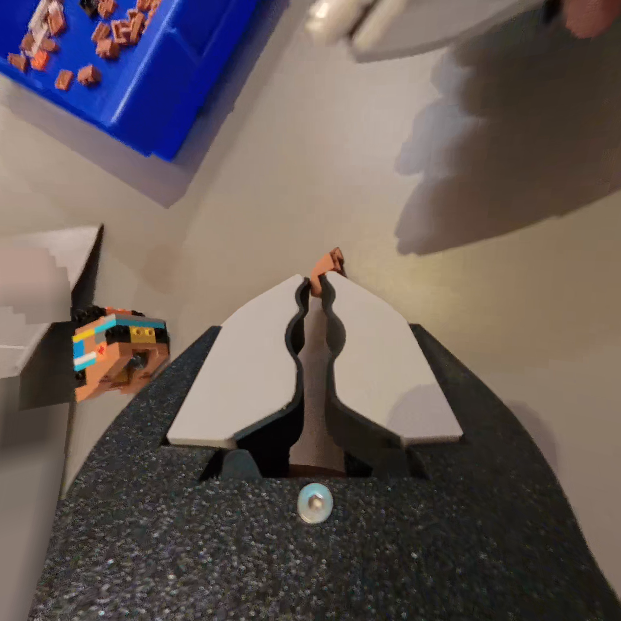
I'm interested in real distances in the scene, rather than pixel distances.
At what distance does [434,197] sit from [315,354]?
9.8 cm

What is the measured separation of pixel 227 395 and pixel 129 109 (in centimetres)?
16.9

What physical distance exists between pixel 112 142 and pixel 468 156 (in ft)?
0.850

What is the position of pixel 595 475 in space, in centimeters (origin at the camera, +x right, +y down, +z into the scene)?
(10.6, 6.1, 11.1)

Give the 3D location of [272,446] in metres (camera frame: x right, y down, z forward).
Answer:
(-0.009, 0.032, 0.073)

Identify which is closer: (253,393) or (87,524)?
(87,524)

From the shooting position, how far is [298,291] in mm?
112

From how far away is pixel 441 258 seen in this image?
139 mm

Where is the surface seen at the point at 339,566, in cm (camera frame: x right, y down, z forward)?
(0.4, 3.7, 4.5)

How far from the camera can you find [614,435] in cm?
11.0

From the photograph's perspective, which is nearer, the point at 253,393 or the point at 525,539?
the point at 525,539

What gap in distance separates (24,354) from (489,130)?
28.6 centimetres

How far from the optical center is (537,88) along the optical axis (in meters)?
0.131

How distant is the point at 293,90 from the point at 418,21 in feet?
0.485

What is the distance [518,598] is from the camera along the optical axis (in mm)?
41

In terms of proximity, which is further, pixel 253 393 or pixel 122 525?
pixel 253 393

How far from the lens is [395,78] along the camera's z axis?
0.515 feet

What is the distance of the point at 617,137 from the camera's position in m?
0.118

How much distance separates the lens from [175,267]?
197mm

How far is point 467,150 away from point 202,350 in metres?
0.148

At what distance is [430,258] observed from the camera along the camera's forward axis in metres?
0.141
